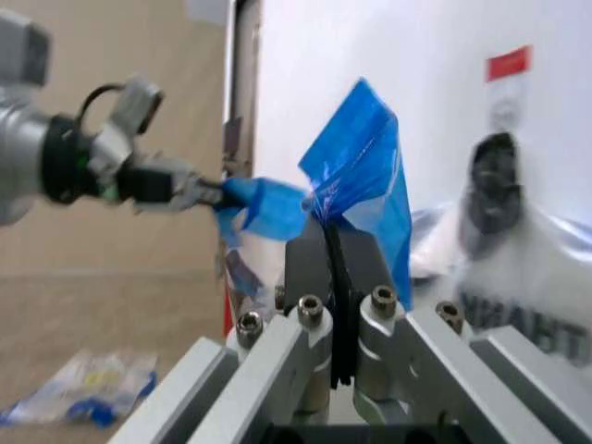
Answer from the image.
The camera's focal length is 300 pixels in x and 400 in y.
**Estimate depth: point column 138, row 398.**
0.94 metres

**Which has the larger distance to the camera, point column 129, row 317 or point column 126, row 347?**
Point column 129, row 317

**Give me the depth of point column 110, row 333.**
1.27 metres

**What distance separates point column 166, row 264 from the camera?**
2.13 metres

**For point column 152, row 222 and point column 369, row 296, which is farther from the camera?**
Point column 152, row 222

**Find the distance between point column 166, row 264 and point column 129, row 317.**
0.71 metres

